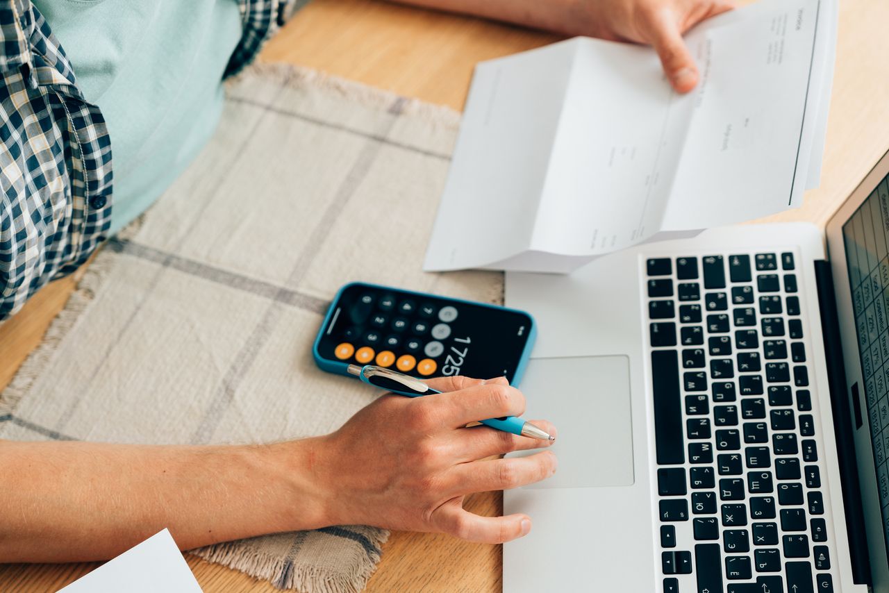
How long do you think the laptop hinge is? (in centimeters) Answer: approx. 20.7 cm
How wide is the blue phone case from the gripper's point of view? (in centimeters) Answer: approx. 7.4 cm
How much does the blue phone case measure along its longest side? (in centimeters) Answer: approx. 15.0 cm
